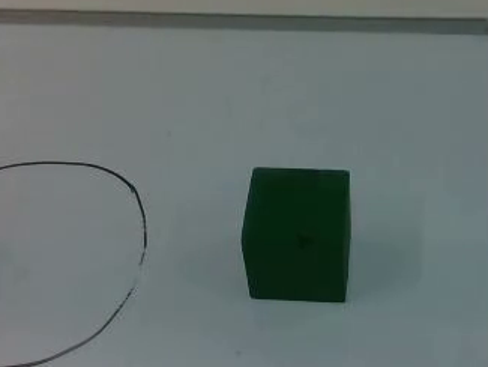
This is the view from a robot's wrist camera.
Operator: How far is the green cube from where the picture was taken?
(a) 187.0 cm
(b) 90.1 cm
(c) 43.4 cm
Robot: (c)
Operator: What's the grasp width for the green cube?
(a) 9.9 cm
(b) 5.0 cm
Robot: (b)
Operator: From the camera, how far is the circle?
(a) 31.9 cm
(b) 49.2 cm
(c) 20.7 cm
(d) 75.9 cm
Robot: (b)
